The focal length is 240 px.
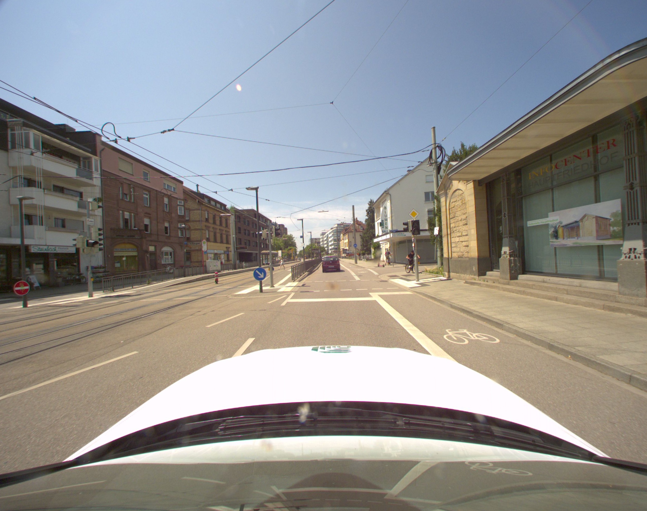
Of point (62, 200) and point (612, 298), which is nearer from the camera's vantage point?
point (612, 298)

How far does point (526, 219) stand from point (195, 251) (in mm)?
47773

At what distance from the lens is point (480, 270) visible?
380 inches

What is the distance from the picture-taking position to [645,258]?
4.69 metres

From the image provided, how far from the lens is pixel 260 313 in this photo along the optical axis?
6.70 m

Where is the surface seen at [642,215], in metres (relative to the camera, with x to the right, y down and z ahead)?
(6.23, -0.76, 4.80)

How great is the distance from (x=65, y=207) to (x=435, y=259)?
28784mm

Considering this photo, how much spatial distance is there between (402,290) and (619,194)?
646 centimetres

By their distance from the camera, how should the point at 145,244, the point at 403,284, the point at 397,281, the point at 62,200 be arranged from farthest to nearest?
the point at 145,244
the point at 62,200
the point at 397,281
the point at 403,284

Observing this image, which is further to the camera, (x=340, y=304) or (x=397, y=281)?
(x=397, y=281)

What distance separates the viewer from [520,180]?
8139 mm

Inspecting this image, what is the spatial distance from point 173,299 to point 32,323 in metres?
4.06

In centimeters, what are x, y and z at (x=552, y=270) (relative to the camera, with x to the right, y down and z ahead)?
(681, 50, 734)

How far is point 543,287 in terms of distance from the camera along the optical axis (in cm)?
677

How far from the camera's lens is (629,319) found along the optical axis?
432cm

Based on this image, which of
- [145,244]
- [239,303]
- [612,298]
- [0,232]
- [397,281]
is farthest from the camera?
[145,244]

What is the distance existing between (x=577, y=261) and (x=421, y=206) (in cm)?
2774

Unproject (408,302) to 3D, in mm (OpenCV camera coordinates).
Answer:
(2554, 1502, 7673)

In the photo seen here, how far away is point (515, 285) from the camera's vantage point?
7.73 m

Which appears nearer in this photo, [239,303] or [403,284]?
[239,303]

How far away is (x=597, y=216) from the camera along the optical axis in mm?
5864

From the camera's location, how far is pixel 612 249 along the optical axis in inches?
216

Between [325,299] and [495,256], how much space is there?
7033 mm
